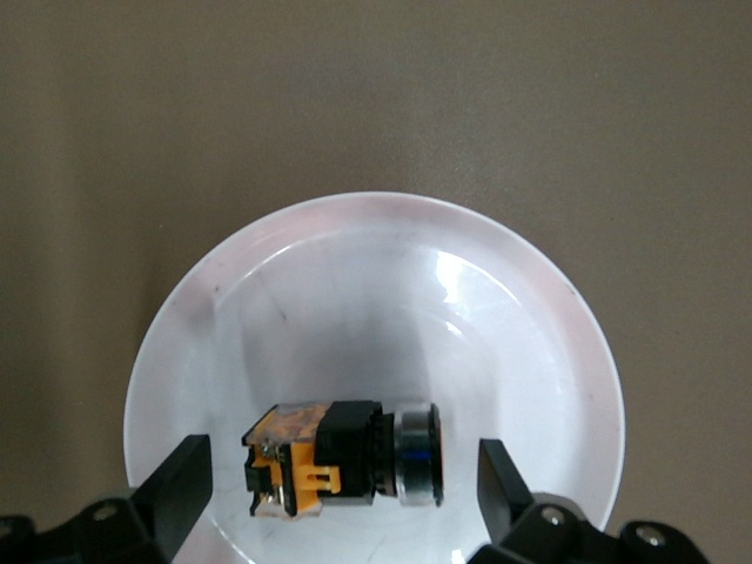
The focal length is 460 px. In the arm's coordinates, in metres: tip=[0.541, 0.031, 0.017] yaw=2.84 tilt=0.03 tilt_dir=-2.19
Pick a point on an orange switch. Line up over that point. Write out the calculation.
Orange switch: at (340, 458)
Spot straight below the gripper: (348, 449)
Offset right in the picture ≈ -0.002 m
Offset up in the picture ≈ 0.004 m
Picture right, in the arm's axes = (cos(yaw), sin(yaw)) = (cos(2.84), sin(2.84)) = (-0.955, 0.297)
Picture up, in the arm's axes = (-sin(yaw), cos(yaw)) = (-0.297, -0.955)
Move = offset right × picture right + offset up × picture up = -0.002 × (-0.955, 0.297) + 0.004 × (-0.297, -0.955) = (0.001, -0.004) m
New position = tip + move = (0.541, 0.031) + (0.001, -0.004) = (0.542, 0.027) m
Distance to move = √(0.001² + (-0.004)²) = 0.004 m
Lined up to begin with (within 0.02 m)? 0.004 < 0.02, so yes
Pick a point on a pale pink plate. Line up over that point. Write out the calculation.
Pale pink plate: at (376, 294)
Spot straight below the gripper: (348, 449)
Offset right in the picture ≈ 0.012 m
Offset up in the picture ≈ 0.054 m
Picture right, in the arm's axes = (cos(yaw), sin(yaw)) = (cos(2.84), sin(2.84)) = (-0.955, 0.297)
Picture up, in the arm's axes = (-sin(yaw), cos(yaw)) = (-0.297, -0.955)
Move = offset right × picture right + offset up × picture up = 0.012 × (-0.955, 0.297) + 0.054 × (-0.297, -0.955) = (-0.027, -0.048) m
New position = tip + move = (0.541, 0.031) + (-0.027, -0.048) = (0.514, -0.017) m
Distance to move = √((-0.027)² + (-0.048)²) = 0.055 m
Lined up to begin with (within 0.02 m)? 0.055 ≥ 0.02, so no
